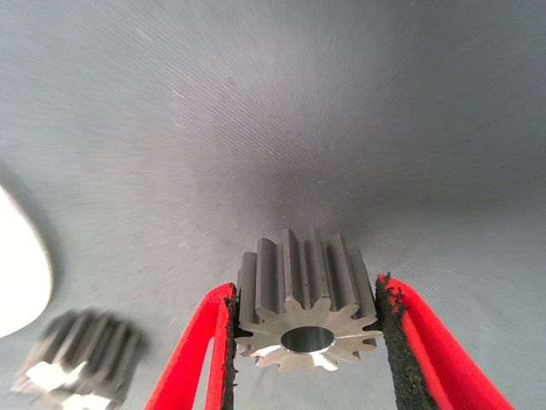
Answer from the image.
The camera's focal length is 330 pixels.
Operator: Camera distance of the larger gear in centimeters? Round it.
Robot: 8 centimeters
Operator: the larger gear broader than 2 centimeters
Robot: yes
